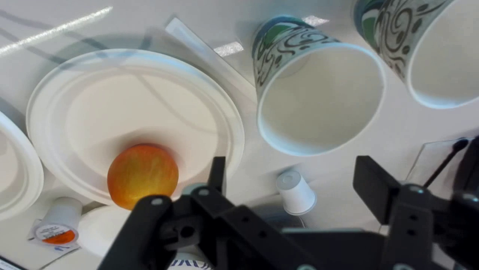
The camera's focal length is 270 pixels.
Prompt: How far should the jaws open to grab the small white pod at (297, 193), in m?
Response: 0.042 m

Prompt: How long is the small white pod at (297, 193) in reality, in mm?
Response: 61 mm

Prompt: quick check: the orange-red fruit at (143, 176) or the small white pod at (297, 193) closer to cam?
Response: the orange-red fruit

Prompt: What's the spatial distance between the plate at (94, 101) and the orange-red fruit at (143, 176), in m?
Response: 0.091 m

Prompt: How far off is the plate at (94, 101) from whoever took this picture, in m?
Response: 0.278 m

